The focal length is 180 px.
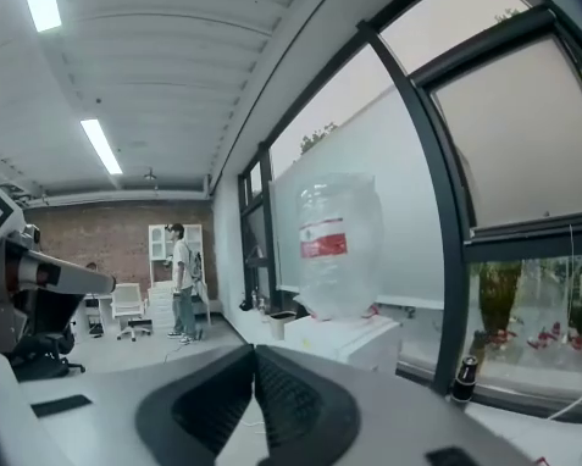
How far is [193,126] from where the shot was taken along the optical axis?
6.761 feet

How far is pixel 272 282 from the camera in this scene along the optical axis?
6.745ft

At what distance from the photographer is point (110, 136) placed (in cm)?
161.3

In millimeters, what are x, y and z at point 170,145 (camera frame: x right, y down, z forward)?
(-1723, -1353, 2260)

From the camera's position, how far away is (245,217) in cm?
293.1

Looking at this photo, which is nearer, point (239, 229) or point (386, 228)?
point (386, 228)

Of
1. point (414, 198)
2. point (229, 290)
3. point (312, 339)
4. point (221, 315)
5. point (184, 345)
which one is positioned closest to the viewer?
point (312, 339)

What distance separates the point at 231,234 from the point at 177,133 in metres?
1.713

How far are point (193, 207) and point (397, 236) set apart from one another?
367.3 cm

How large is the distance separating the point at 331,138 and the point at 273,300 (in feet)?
5.621

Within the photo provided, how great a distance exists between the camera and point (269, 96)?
1.631 meters

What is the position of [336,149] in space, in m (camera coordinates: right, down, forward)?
(0.349, -0.628, 1.358)

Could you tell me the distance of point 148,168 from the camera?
259.5 centimetres

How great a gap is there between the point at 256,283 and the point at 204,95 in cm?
258.5

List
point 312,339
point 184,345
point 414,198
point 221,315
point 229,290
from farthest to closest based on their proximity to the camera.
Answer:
point 221,315
point 229,290
point 184,345
point 414,198
point 312,339

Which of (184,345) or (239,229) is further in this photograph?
(239,229)

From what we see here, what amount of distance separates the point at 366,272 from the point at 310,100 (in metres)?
1.744

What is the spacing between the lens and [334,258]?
515 mm

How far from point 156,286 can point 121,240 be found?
46.88 inches

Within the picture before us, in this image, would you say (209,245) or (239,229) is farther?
(209,245)

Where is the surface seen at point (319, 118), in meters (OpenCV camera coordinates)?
(0.269, -0.999, 1.526)

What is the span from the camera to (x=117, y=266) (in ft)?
8.273

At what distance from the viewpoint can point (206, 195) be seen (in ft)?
11.430
